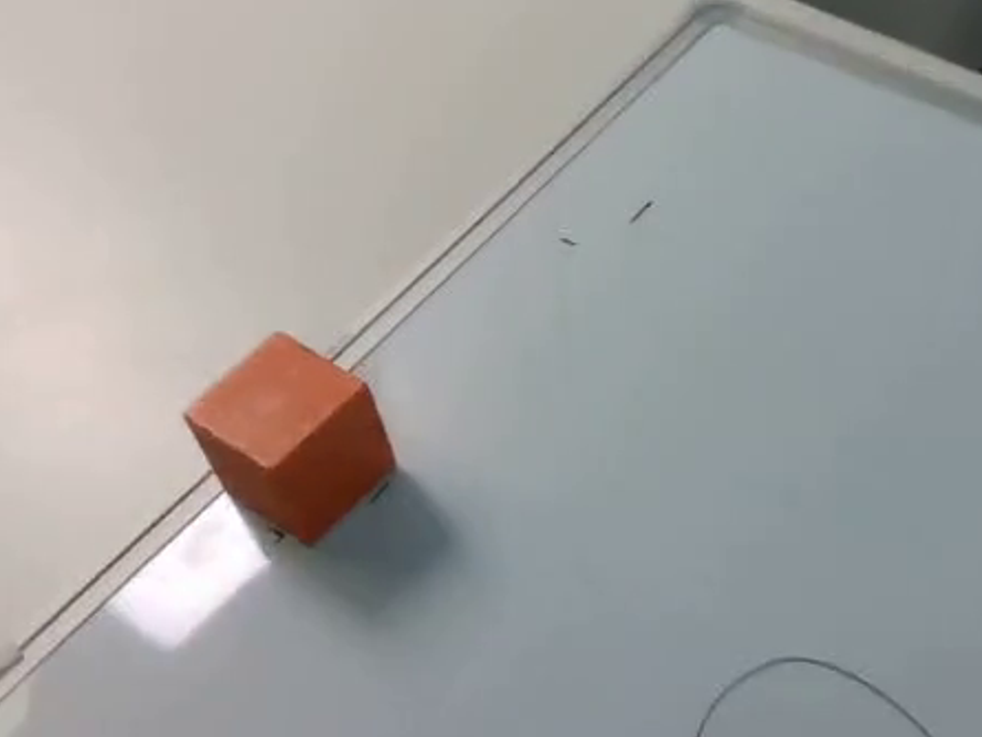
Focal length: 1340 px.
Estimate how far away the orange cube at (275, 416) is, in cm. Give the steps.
Real size ≈ 6.8 cm
Edge pixels: (232, 370), (356, 502)
Apparent size = sqrt((356 - 232)^2 + (502 - 370)^2) = 181 px
Depth = focal length * real size / apparent size = 1340 * 6.8 / 181 = 50.3 cm
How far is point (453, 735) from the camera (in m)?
0.474
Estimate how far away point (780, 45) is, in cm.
69.1
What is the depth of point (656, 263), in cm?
60.4
